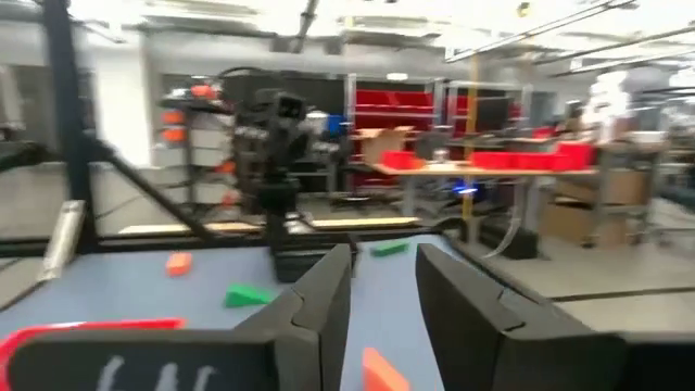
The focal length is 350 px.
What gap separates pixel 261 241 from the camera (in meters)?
0.707

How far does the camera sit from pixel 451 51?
15.046 ft

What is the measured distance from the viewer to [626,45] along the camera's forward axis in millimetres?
4332

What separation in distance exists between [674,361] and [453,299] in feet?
0.141

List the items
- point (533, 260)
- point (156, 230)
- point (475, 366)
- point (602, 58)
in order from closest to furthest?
point (475, 366) < point (156, 230) < point (533, 260) < point (602, 58)

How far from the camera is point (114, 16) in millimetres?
4311

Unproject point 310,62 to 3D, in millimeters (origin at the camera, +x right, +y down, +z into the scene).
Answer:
(-510, -1786, 4645)

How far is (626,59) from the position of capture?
437.0 centimetres

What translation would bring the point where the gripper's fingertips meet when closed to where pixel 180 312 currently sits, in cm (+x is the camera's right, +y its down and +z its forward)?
(-23.2, 13.3, 35.3)

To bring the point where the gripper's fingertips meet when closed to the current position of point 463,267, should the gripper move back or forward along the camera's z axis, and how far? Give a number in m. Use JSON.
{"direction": "back", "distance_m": 0.024}

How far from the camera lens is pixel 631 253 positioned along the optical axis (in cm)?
302.0

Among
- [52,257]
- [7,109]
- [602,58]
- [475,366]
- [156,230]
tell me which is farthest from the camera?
[602,58]

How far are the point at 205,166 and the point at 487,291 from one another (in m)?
2.796

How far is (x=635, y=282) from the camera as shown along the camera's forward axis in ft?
8.070

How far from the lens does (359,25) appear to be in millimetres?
4503

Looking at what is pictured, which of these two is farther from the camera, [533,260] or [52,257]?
[533,260]

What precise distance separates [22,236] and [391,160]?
2166 millimetres

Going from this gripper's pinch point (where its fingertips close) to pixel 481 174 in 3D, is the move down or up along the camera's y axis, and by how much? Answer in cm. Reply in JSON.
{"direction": "up", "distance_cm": 18.7}

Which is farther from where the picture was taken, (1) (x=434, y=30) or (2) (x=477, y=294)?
(1) (x=434, y=30)

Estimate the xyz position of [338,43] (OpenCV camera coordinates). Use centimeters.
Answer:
(-13.6, -202.7, 463.3)

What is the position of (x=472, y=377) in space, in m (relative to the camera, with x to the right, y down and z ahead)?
(0.024, 0.035, 0.068)

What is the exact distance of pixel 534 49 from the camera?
177.43 inches

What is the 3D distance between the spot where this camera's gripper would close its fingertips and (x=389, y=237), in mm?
663

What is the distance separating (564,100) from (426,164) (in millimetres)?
3043

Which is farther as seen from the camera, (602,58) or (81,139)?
(602,58)

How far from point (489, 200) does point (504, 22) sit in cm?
220.4

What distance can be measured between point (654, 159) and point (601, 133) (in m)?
0.586
